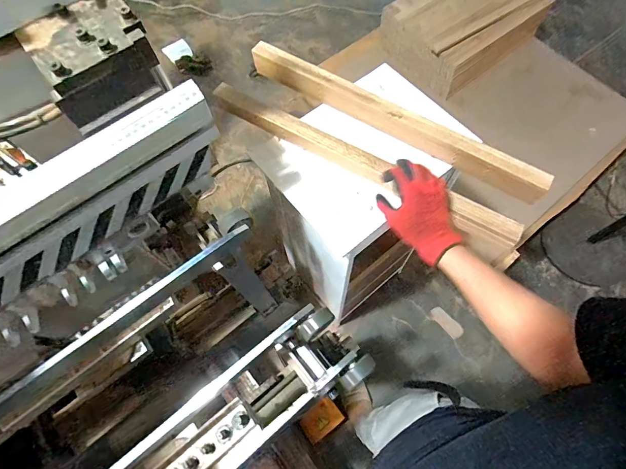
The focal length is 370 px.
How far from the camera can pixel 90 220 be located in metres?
0.494

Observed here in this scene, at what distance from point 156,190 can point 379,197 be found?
35.1 cm

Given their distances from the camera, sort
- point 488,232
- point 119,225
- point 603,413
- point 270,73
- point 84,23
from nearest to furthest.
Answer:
point 603,413
point 84,23
point 119,225
point 488,232
point 270,73

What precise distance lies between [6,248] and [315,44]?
1.909 meters

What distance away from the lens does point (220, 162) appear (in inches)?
71.68

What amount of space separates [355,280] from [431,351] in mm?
404

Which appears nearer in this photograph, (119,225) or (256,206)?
(119,225)

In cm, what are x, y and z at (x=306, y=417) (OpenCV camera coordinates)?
(-1.9, 58.0, 116.0)

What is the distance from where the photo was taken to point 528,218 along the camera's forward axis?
4.433ft

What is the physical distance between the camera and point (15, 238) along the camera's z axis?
1.461ft

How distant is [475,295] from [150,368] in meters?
0.866

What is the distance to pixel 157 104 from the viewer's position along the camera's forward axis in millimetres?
437

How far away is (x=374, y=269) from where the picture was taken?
1324mm

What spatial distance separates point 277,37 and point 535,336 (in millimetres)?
2075

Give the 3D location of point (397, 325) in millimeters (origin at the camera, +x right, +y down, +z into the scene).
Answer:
(331, 353, 1409)

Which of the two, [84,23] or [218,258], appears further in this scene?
[218,258]

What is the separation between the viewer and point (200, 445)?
599 millimetres

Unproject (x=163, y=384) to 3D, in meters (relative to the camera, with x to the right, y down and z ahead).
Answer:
(-0.415, 0.419, 1.044)

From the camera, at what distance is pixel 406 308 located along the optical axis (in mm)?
1401

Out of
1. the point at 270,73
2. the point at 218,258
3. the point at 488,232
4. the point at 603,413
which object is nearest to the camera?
the point at 603,413

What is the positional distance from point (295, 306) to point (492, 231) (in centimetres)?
78.4

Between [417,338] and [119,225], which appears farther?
[417,338]

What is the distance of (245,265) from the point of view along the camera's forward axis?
0.998 metres
